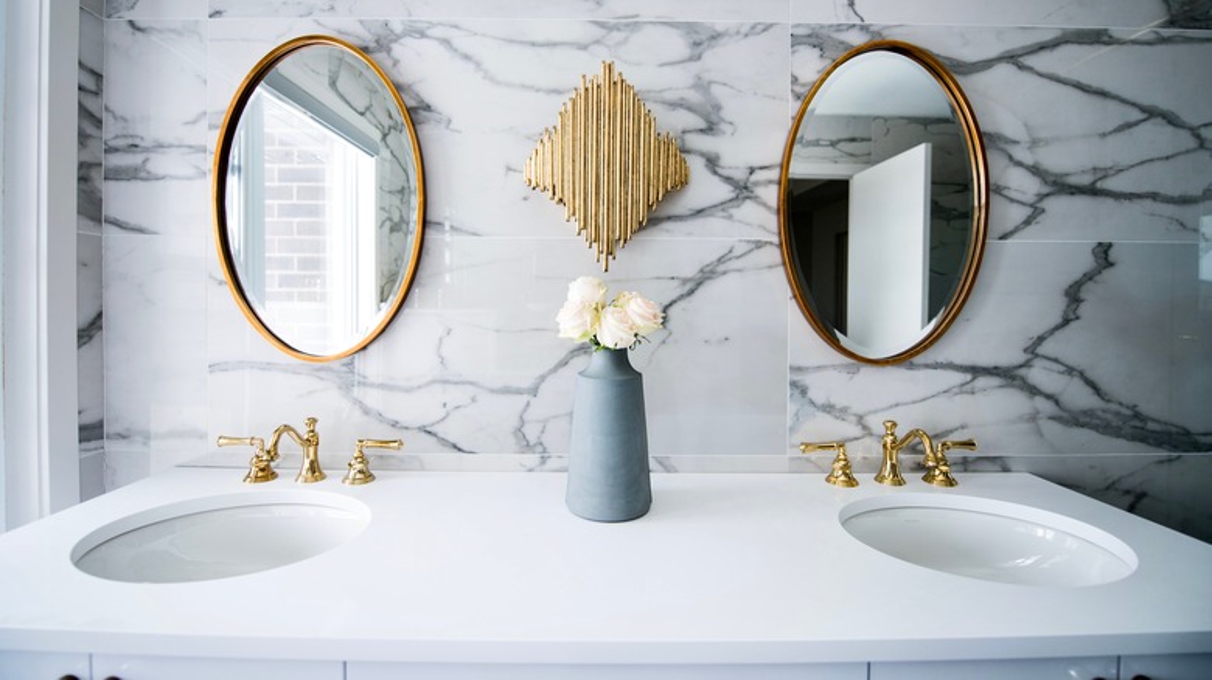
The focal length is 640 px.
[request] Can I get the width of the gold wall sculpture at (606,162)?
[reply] The gold wall sculpture at (606,162): about 1.1 feet.
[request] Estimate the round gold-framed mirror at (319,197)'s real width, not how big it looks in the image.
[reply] Approximately 1.5 feet.
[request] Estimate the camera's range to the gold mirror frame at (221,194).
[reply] Depth: 4.5 feet.
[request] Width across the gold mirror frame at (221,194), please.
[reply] That'd be about 1.5 feet.
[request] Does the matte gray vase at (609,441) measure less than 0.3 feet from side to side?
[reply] No
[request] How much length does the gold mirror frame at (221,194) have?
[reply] About 2.2 feet.
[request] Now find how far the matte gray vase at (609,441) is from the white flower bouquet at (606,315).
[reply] Approximately 0.7 feet.
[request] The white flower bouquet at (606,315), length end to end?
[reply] I make the white flower bouquet at (606,315) about 0.6 feet.
